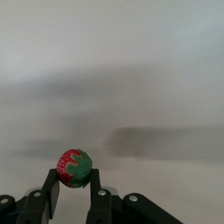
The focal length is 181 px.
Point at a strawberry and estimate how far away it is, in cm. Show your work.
Pixel: (74, 169)
Endpoints: (70, 187), (78, 148)
Span in the image = sqrt((78 - 70)^2 + (187 - 148)^2) = 40 px
Actual span ≈ 3.1 cm
Depth = focal length * actual span / span in the image = 181 * 3.1 / 40 = 14.0 cm
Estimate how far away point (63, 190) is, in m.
0.251
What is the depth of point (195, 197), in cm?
19.4
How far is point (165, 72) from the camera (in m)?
0.169
